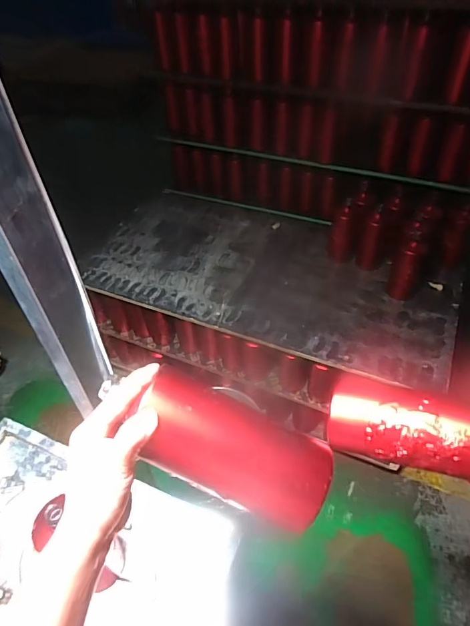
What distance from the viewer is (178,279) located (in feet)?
4.51

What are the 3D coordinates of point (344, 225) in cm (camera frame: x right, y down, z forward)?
(34.1, -27.2, 129.8)

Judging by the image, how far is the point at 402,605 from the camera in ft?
3.75

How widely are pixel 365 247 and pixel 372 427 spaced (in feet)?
3.20

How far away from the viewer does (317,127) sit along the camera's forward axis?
53.83 inches

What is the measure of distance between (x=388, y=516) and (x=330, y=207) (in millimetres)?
1086

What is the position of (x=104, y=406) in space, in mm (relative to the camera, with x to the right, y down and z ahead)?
(-113, 81, 362)

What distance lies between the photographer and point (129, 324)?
149.8 cm

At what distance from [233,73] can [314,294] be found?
2.562 feet

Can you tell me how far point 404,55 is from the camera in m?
1.13

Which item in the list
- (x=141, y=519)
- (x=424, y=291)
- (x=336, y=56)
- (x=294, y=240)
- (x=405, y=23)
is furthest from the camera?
(x=294, y=240)

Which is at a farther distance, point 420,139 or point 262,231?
point 262,231

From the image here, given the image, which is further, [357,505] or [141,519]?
[357,505]

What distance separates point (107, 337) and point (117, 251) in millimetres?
351

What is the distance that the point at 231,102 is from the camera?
1.44 metres

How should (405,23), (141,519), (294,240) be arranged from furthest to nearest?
(294,240) > (405,23) > (141,519)

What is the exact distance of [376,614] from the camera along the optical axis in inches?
44.62

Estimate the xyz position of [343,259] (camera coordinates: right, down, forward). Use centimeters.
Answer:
(35.4, -17.6, 136.7)

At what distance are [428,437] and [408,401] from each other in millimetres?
686

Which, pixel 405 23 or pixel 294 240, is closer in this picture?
pixel 405 23

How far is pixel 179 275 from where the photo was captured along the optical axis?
4.560 ft

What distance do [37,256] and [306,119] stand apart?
1.17 m

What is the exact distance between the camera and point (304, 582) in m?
1.46
